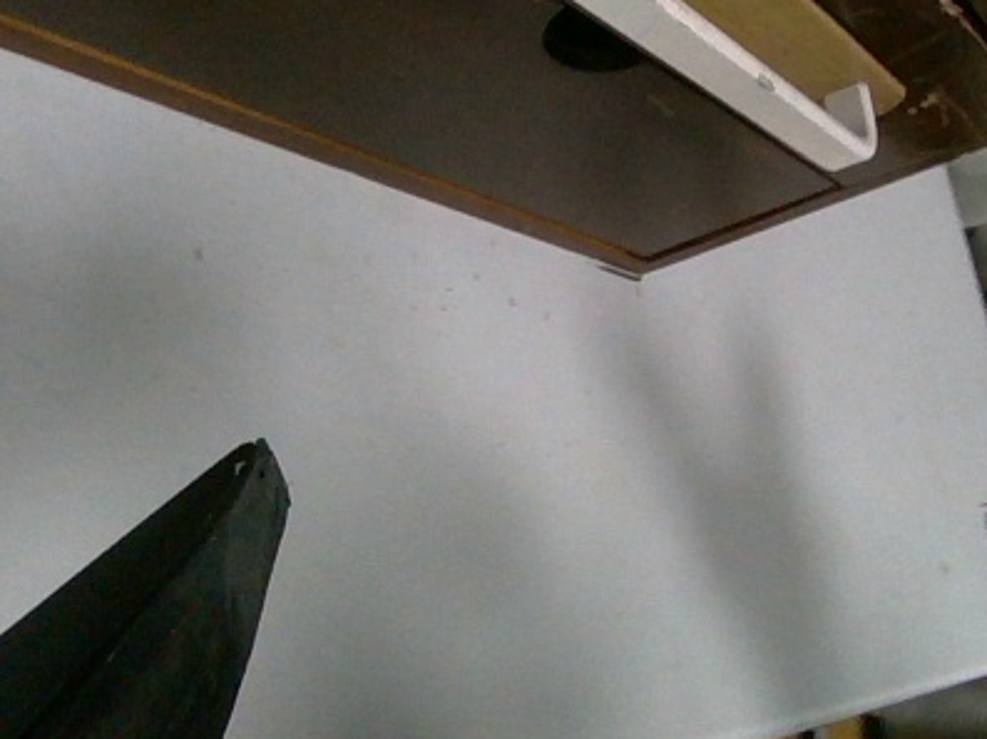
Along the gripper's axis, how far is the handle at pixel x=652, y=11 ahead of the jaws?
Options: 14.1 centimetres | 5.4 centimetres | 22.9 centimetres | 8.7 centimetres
14.1 centimetres
